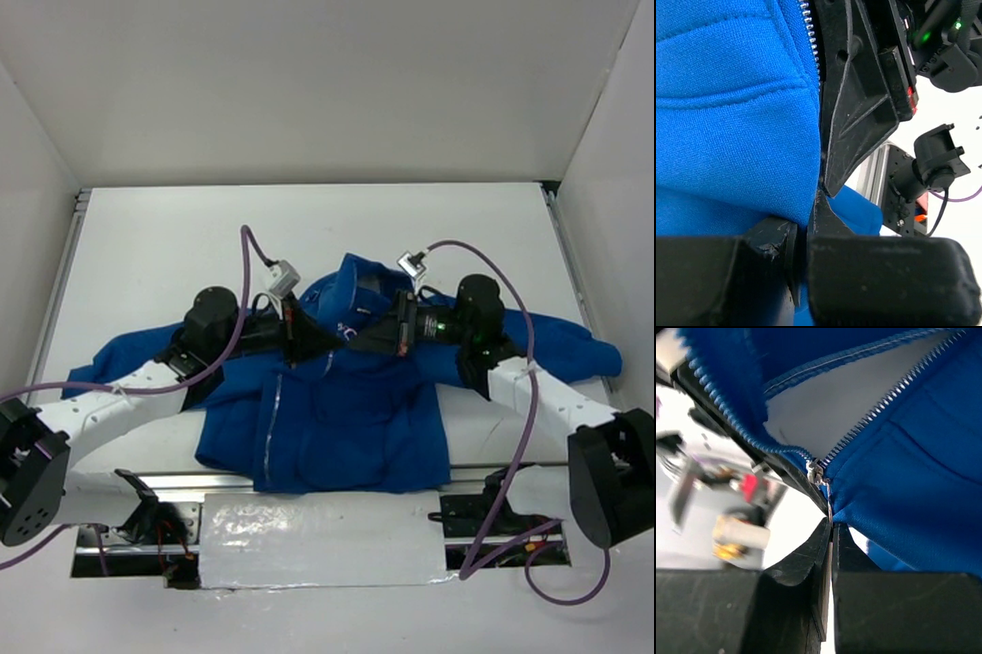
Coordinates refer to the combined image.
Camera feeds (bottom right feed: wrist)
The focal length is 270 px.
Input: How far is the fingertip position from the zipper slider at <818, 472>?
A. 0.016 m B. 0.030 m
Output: B
